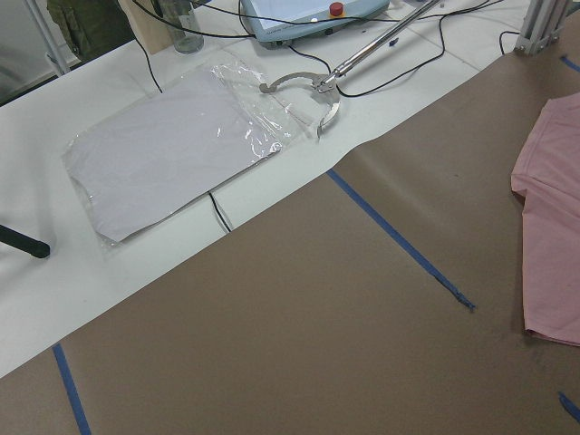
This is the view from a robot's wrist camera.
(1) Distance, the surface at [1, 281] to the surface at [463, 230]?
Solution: 27.5 inches
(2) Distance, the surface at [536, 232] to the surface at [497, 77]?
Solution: 10.7 inches
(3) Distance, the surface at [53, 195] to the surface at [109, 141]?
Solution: 5.6 inches
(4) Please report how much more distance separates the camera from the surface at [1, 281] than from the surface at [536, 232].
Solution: 7.3 inches
